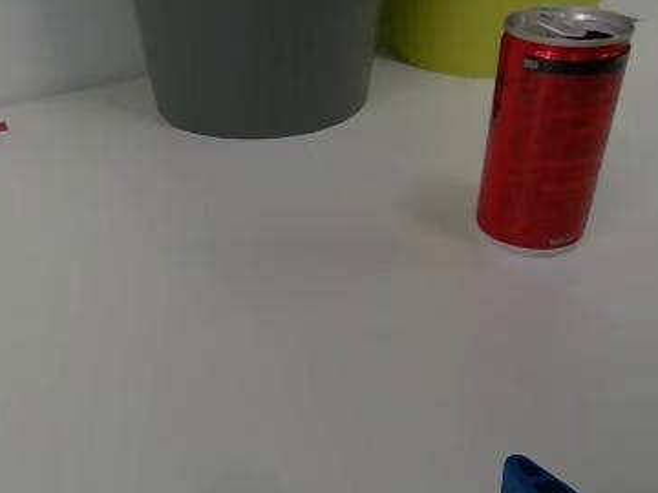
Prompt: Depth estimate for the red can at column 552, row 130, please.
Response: Roughly 30.5 centimetres

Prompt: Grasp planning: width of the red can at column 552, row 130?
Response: Roughly 5.0 centimetres

